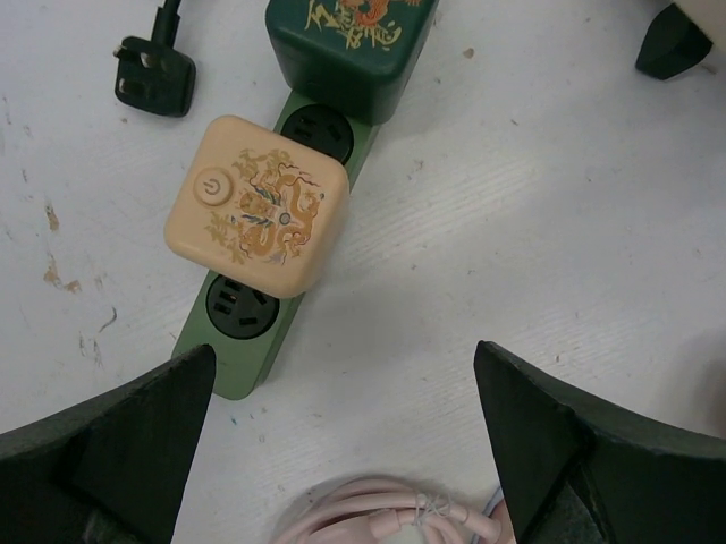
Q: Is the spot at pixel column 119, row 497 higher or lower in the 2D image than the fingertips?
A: In the 2D image, the spot at pixel column 119, row 497 appears lower than the fingertips.
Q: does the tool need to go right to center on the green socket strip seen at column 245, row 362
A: no
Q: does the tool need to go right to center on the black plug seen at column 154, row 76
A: no
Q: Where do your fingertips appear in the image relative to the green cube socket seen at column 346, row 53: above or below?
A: In the image, the fingertips are below the green cube socket seen at column 346, row 53.
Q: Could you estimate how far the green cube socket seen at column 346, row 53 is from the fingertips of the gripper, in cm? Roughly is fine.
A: I'd put it at 11 centimetres.
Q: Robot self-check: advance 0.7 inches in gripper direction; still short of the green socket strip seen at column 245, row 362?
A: yes
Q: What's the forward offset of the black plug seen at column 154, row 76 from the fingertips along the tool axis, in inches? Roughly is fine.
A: I'd say 6 inches.
